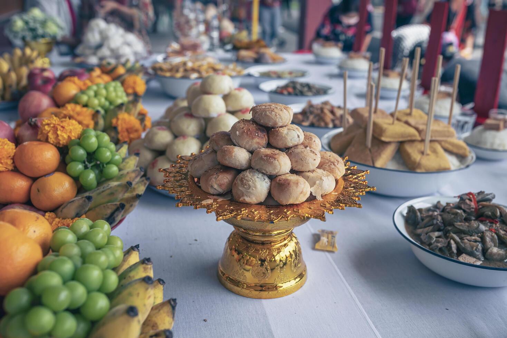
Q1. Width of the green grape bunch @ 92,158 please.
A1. 3.1 in.

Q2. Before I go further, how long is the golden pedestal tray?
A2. 10.2 in.

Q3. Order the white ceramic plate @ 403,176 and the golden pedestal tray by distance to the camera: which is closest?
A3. The golden pedestal tray.

